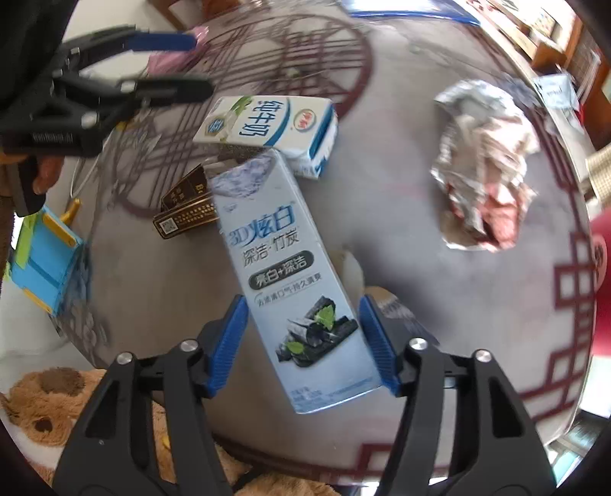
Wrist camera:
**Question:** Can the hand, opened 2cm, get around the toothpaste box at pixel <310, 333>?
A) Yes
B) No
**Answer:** B

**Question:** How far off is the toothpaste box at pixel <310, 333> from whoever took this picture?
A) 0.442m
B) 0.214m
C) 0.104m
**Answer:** C

